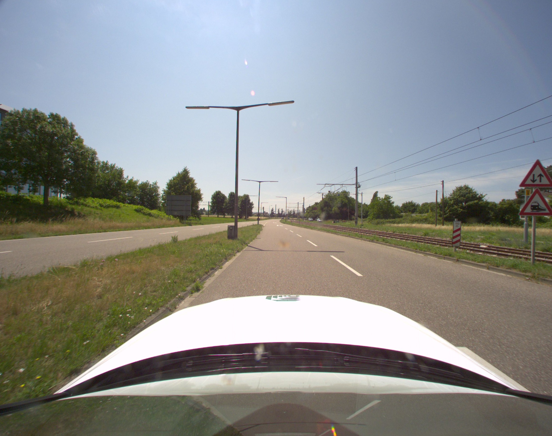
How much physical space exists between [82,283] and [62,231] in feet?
53.9

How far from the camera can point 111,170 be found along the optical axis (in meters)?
51.5

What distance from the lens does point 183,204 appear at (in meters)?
32.1

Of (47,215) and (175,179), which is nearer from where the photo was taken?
(47,215)

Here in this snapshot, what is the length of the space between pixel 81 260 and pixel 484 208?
68751mm

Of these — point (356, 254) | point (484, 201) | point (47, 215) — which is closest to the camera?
point (356, 254)

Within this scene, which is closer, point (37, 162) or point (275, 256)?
point (275, 256)

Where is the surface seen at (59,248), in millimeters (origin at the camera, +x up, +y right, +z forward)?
(-1360, -9538, 8928)

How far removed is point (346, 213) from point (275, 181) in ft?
153

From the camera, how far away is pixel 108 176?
162ft

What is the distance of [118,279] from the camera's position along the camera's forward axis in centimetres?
433

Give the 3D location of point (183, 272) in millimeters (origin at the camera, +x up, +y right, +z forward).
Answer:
(-1336, -2332, 5007)

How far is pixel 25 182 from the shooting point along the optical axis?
22.1m

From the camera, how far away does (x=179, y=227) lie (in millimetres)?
25413

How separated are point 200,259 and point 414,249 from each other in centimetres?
888

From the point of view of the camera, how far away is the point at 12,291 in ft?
12.0

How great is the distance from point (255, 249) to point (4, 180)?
97.0ft

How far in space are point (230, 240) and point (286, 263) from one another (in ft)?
20.8

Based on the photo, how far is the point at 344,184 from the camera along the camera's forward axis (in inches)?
1430

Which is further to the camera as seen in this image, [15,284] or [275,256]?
[275,256]

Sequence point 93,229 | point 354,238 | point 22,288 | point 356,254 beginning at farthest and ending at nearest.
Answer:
1. point 93,229
2. point 354,238
3. point 356,254
4. point 22,288

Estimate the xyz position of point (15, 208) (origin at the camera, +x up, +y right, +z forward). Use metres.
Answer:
(0.81, -24.95, 19.50)

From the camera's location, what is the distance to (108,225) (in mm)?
18614
